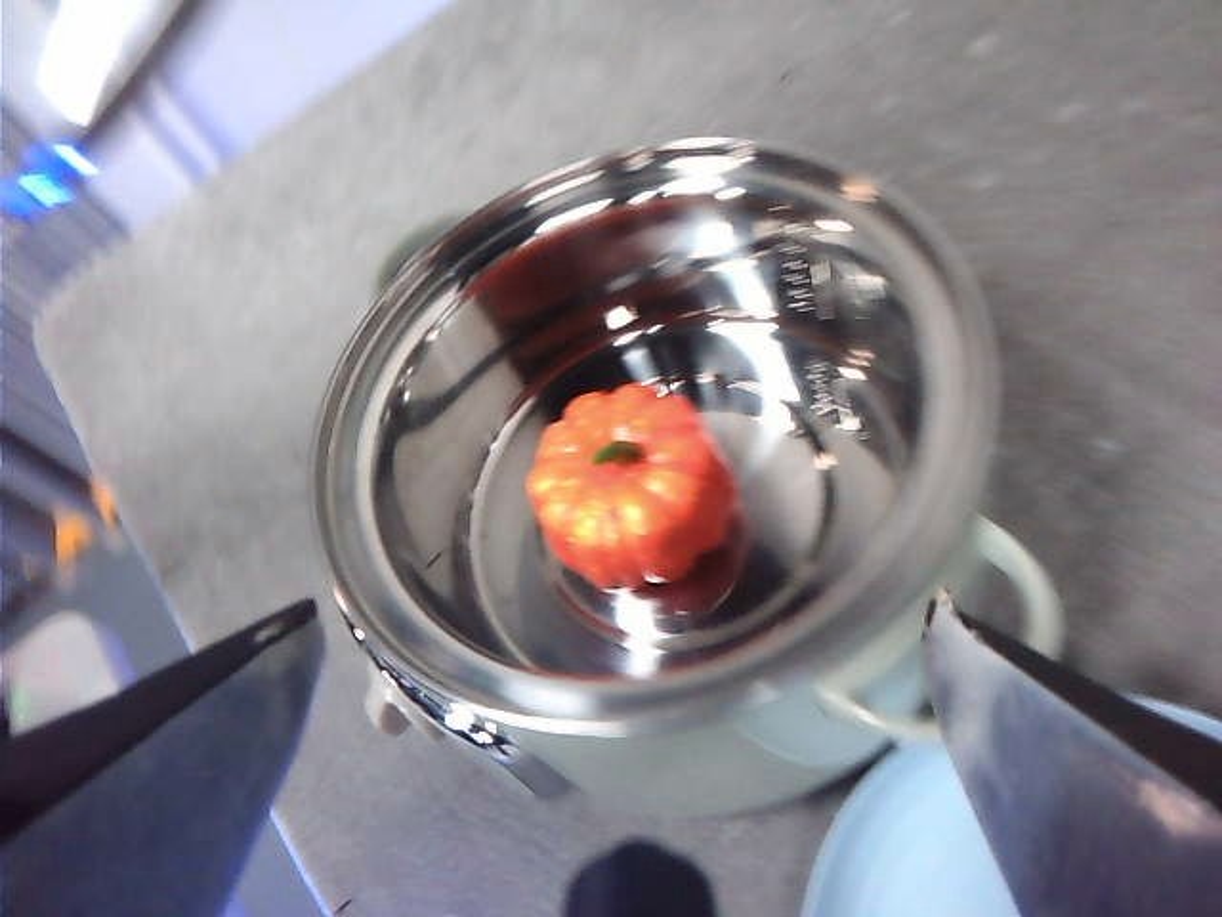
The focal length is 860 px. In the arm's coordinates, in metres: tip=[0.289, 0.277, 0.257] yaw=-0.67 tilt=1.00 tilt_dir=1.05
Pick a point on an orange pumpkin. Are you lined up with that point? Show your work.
Orange pumpkin: at (631, 482)
Where the gripper would land, going straight down: (761, 882)
Gap right in the picture: about -0.027 m
Gap up in the picture: about 0.114 m
Picture right, in the arm's axes = (cos(yaw), sin(yaw)) = (cos(-0.67), sin(-0.67)) = (0.784, -0.621)
Picture up, in the arm's axes = (-sin(yaw), cos(yaw)) = (0.621, 0.784)
Move = gap right * picture right + gap up * picture up = -0.027 * (0.784, -0.621) + 0.114 * (0.621, 0.784) = (0.050, 0.106) m
Goal = tip + move = (0.289, 0.277) + (0.050, 0.106) = (0.339, 0.383) m
Distance to move = sqrt(0.050^2 + 0.106^2) = 0.117 m
Lined up (within 0.02 m)? 0.117 >= 0.02, so no
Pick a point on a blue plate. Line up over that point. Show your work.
Blue plate: at (905, 849)
Where the gripper would land, going straight down: (761, 882)
Gap right in the picture: about 0.053 m
Gap up in the picture: about 0.009 m
Picture right, in the arm's axes = (cos(yaw), sin(yaw)) = (cos(-0.67), sin(-0.67)) = (0.784, -0.621)
Picture up, in the arm's axes = (-sin(yaw), cos(yaw)) = (0.621, 0.784)
Move = gap right * picture right + gap up * picture up = 0.053 * (0.784, -0.621) + 0.009 * (0.621, 0.784) = (0.047, -0.026) m
Goal = tip + move = (0.289, 0.277) + (0.047, -0.026) = (0.336, 0.251) m
Distance to move = sqrt(0.047^2 + (-0.026)^2) = 0.054 m
Lined up before moving (within 0.02 m)? 0.054 >= 0.02, so no
